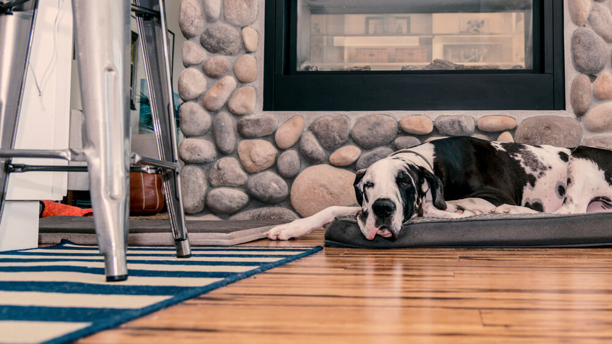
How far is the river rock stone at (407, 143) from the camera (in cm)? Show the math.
Edge pixels: (393, 145), (420, 140)
Real size ≈ 14.6 cm
Size in the image = √((420 - 393)² + (145 - 140)²) = 27 px
Focal length ≈ 510 px
Depth = focal length · real size / size in the image = 510 · 14.6 / 27 = 275.8 cm
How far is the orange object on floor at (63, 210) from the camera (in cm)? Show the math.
Edge pixels: (41, 209), (92, 209)
Real size ≈ 29.8 cm
Size in the image = 92 - 41 = 51 px
Depth = focal length · real size / size in the image = 510 · 29.8 / 51 = 298.0 cm
